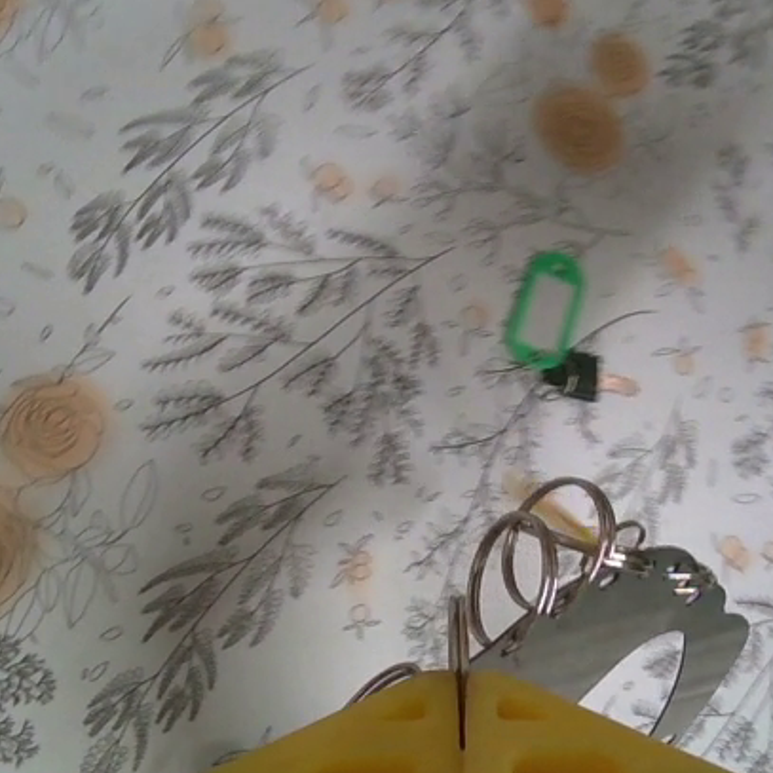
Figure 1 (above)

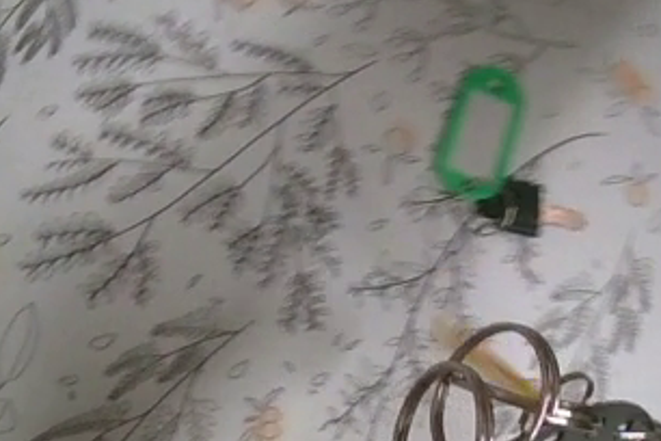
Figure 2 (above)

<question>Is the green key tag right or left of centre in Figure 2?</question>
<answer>right</answer>
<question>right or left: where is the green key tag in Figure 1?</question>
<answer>right</answer>
